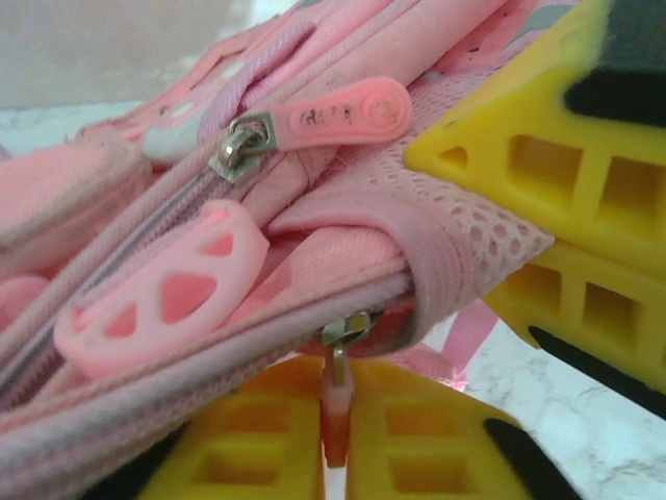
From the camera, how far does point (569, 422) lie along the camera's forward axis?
0.310 meters

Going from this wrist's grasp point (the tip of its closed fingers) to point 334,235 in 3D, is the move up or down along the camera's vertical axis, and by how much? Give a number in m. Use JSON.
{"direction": "up", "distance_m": 0.032}

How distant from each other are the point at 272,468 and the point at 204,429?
0.040 ft

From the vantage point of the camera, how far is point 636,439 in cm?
31.3

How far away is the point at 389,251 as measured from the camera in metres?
0.059

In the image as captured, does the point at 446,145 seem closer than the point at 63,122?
Yes

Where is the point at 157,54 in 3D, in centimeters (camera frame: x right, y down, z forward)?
(-17.8, -19.8, 41.3)

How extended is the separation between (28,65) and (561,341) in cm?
47.1

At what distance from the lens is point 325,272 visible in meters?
0.061

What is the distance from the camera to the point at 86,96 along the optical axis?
1.350 feet

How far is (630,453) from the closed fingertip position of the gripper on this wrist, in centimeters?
33.1

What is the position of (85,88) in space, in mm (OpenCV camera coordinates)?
(-247, -161, 405)

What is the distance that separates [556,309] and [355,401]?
0.037 metres

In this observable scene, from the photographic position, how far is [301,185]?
3.14 inches

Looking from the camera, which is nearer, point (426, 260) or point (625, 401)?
point (426, 260)

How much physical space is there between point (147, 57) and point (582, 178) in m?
0.459

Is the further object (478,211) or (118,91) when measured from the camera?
(118,91)

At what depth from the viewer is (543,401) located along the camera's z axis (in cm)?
31.7

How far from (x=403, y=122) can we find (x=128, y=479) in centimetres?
7.4

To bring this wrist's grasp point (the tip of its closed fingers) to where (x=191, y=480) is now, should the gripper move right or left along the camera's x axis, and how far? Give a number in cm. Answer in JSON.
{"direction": "left", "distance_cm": 1.9}

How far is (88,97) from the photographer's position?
1.355ft

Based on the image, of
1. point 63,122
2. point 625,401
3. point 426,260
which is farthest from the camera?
point 63,122

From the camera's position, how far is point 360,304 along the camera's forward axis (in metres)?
0.058

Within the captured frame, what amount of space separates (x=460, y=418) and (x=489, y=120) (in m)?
0.046

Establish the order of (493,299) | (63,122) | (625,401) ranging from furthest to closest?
(63,122) > (625,401) > (493,299)

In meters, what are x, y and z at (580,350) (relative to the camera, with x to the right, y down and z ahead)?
(0.041, 0.017, 0.067)

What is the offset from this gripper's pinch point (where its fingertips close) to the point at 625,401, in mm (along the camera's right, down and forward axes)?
(242, 97, 238)
